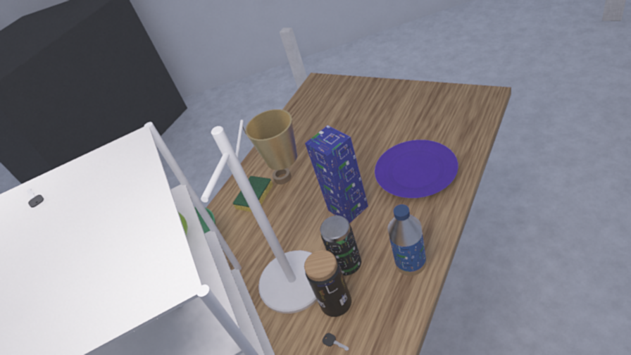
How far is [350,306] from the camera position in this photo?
961mm

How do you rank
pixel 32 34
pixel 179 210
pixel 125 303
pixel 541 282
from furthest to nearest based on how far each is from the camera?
pixel 32 34
pixel 541 282
pixel 179 210
pixel 125 303

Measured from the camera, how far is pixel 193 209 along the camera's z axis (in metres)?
0.849

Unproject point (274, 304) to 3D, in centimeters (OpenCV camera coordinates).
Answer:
(-8.7, 26.9, 100.0)

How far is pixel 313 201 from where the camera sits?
3.948 ft

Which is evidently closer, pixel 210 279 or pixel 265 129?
pixel 210 279

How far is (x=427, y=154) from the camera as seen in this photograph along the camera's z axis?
1.213 meters

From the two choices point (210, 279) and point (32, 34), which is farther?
point (32, 34)

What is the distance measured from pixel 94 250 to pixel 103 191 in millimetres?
118

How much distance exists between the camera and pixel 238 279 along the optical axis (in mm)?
1080

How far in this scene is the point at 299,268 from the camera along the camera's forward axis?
1.049 m

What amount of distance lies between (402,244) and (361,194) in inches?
8.75

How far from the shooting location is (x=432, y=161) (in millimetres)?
1193

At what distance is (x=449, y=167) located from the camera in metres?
1.154

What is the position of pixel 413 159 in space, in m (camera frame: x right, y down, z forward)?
(0.253, -0.046, 1.214)

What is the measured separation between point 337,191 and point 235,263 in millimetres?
289

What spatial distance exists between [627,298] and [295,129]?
120.4cm
